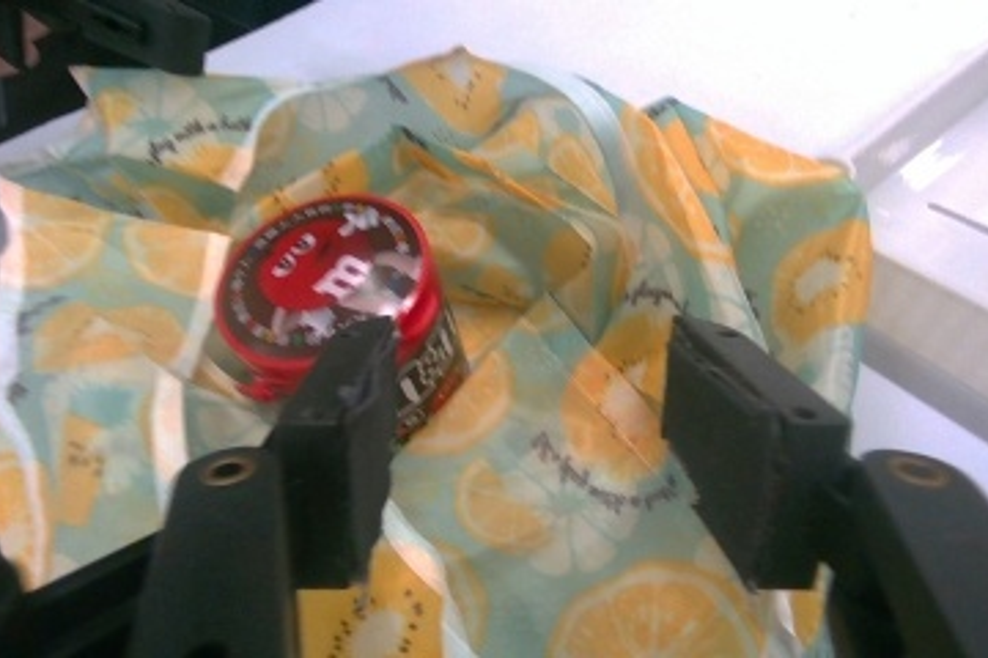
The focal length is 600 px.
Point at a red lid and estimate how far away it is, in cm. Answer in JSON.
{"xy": [330, 267], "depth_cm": 16.8}
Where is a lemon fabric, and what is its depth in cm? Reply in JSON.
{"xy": [618, 215], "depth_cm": 19.5}
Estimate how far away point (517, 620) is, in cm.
16.1
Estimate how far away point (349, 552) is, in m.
0.075
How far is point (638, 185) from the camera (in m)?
0.188
